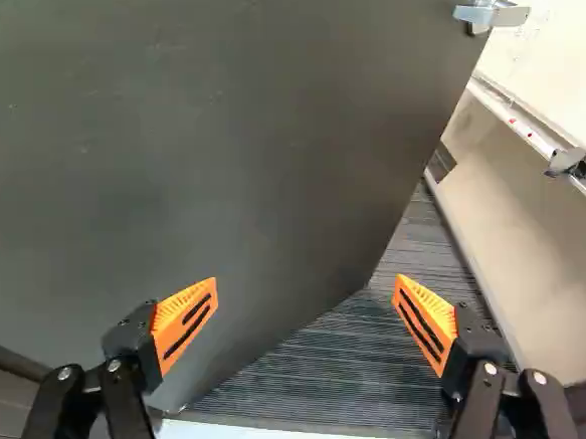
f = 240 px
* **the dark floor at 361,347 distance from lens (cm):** 95.4
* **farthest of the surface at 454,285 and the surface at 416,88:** surface at 454,285
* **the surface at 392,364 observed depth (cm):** 91.4
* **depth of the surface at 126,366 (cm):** 10.1
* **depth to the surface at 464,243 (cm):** 122.6
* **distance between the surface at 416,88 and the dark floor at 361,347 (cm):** 92.1
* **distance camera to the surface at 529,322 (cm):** 87.8
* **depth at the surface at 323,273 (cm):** 79.4
